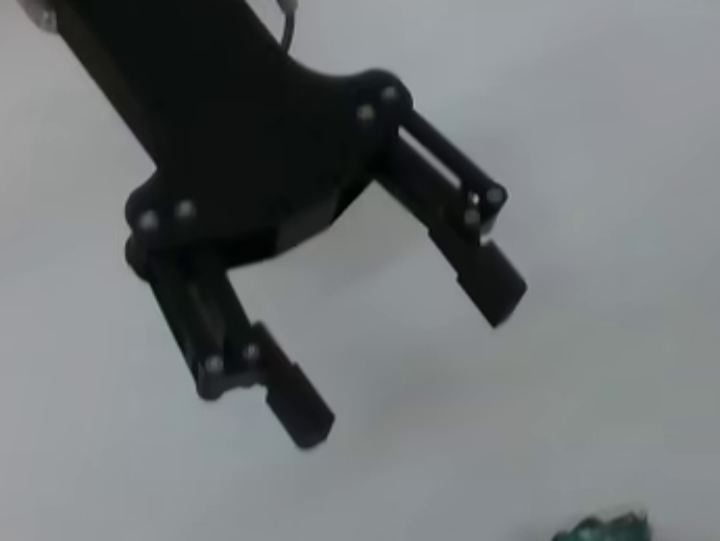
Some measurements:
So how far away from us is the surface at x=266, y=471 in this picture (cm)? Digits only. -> 45.5
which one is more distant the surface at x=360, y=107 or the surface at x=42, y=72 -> surface at x=42, y=72
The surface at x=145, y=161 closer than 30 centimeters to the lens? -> No.
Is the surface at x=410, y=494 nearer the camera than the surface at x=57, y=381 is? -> Yes.
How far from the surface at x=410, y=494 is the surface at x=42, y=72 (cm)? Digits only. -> 36.4
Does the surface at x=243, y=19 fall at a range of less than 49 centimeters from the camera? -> Yes.
